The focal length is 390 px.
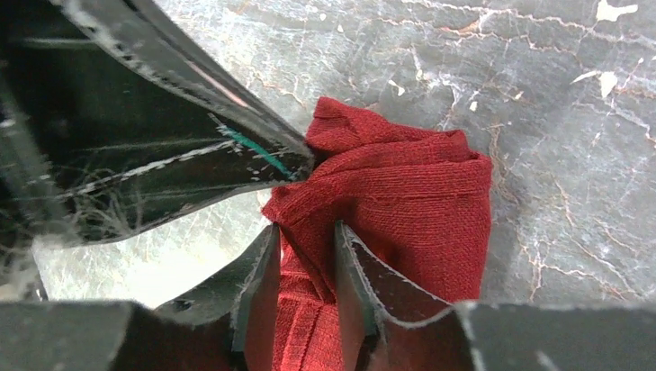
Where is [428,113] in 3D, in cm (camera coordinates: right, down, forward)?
(4.2, -3.0, 16.3)

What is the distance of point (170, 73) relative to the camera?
0.089 meters

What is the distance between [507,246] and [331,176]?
69mm

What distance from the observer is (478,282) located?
138 millimetres

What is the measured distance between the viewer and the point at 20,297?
89mm

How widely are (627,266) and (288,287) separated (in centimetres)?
12.0

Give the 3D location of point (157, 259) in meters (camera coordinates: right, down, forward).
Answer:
(-0.105, 0.046, 0.235)

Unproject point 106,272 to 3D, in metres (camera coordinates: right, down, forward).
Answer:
(-0.153, 0.060, 0.260)

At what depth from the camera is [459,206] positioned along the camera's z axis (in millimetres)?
128

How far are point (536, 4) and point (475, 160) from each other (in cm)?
6.9

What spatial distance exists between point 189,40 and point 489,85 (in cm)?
11.1

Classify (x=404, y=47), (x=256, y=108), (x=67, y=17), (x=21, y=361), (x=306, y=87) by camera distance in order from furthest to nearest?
(x=306, y=87) → (x=404, y=47) → (x=256, y=108) → (x=67, y=17) → (x=21, y=361)

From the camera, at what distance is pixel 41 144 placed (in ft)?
0.269

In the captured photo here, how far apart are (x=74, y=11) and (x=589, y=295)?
16.0 centimetres

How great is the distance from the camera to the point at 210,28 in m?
0.236

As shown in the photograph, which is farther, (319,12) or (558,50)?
(319,12)

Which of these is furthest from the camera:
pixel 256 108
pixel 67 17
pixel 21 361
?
pixel 256 108

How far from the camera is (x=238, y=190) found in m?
0.135

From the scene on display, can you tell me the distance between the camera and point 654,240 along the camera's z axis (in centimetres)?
12.4

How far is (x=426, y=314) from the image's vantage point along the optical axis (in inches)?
2.78

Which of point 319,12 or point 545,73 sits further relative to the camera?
point 319,12

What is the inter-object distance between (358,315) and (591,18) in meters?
0.136

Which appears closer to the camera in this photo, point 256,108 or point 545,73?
point 256,108
